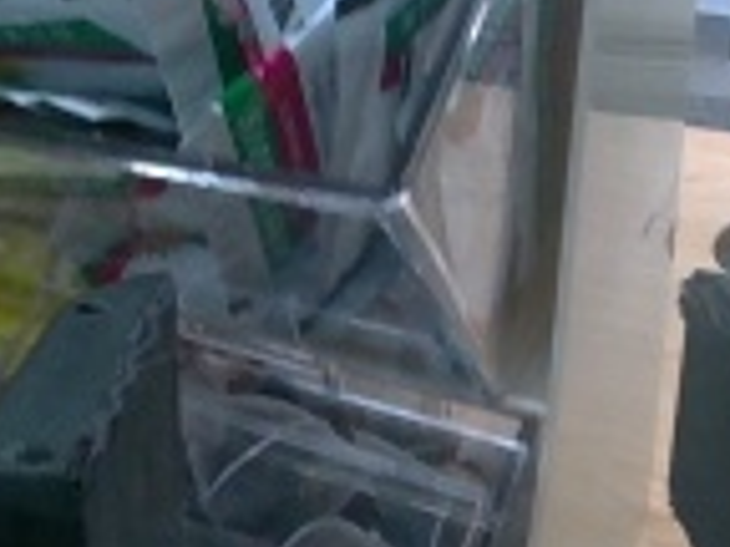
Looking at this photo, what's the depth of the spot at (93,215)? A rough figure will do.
Around 19 cm
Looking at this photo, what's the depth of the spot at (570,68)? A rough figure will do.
Around 18 cm
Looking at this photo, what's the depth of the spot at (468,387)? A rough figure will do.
Around 21 cm
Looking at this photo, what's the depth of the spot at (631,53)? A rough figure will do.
Around 21 cm
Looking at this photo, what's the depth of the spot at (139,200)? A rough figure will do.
Around 17 cm
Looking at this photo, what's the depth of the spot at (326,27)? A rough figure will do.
Around 16 cm
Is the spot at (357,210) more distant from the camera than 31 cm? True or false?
False
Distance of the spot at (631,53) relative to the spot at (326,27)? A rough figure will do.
Around 7 cm
